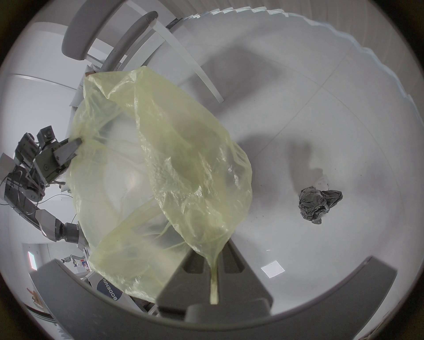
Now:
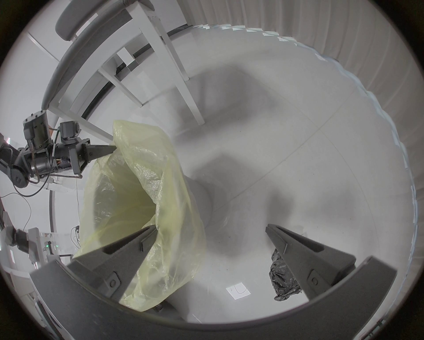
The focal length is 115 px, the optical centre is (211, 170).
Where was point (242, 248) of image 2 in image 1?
[273, 193]
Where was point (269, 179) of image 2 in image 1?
[285, 133]
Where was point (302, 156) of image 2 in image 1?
[310, 111]
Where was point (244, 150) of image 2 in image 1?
[260, 114]
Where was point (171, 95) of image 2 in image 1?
[188, 85]
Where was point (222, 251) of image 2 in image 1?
[256, 199]
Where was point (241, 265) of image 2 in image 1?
[274, 210]
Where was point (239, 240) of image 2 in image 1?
[270, 187]
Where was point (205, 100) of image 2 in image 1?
[219, 82]
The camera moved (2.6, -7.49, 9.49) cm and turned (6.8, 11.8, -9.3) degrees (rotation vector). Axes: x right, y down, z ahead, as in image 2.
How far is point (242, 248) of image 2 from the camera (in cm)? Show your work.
In image 1: (273, 193)
Lens distortion: too large to triangulate
Estimated depth ≈ 29.3 cm
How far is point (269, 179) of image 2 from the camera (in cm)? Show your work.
In image 1: (285, 133)
Lens distortion: too large to triangulate
Estimated depth ≈ 32.2 cm
